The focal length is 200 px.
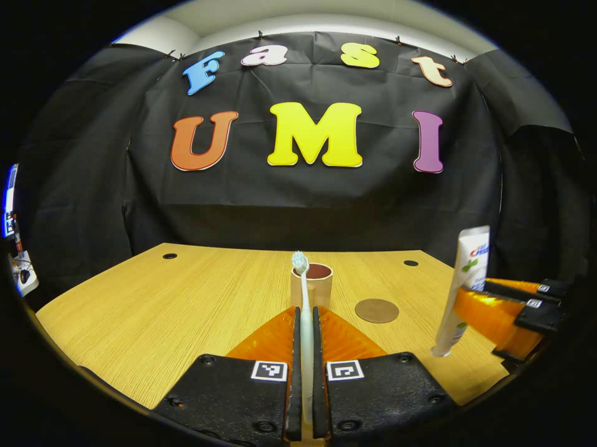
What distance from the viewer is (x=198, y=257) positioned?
0.578 m

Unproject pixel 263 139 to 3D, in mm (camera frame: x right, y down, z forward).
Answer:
(-129, -345, 652)

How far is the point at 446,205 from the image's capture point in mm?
647

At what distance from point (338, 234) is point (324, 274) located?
15.47 inches

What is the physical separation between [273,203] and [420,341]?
2.002 feet

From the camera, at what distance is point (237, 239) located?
2.329 feet

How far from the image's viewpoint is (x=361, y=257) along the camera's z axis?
636 mm

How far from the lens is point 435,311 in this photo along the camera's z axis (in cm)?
29.5

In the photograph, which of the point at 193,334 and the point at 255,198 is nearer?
the point at 193,334

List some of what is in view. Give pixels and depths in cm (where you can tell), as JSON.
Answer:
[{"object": "toothbrush", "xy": [305, 323], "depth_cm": 12.4}, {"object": "wooden desktop", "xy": [148, 323]}]

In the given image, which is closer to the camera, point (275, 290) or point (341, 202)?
point (275, 290)

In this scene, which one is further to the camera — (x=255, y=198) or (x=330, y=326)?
(x=255, y=198)

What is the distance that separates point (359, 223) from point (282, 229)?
0.279 m

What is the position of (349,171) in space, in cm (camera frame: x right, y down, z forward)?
(17.6, -20.7, 65.8)

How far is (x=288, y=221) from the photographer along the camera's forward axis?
2.272 feet

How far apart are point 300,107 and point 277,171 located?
11.92 inches

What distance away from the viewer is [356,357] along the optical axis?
0.078 metres

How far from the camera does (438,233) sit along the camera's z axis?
0.672 meters
